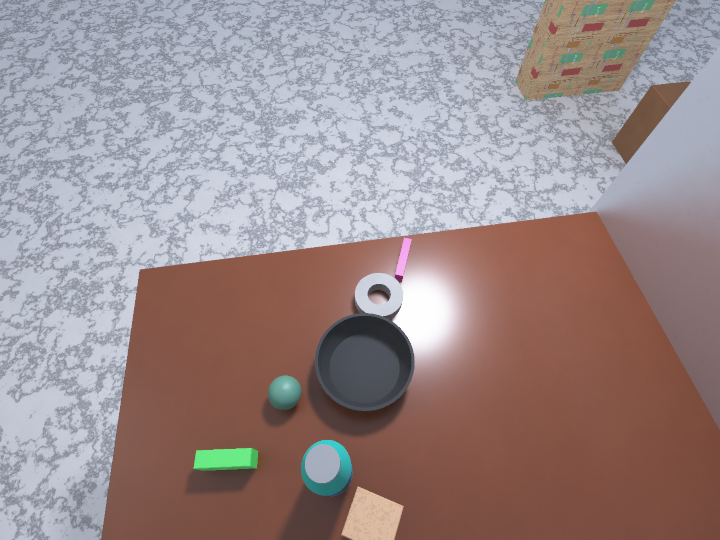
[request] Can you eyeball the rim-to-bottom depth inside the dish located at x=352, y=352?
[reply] 3.3 centimeters
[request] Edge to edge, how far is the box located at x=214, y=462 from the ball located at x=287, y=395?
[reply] 4.9 centimeters
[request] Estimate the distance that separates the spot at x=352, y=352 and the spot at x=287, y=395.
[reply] 10.3 centimeters
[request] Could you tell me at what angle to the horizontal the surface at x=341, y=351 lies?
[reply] 1°
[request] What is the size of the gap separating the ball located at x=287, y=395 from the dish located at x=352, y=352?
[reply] 2.4 centimeters
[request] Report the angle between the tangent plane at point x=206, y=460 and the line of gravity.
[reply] 90°
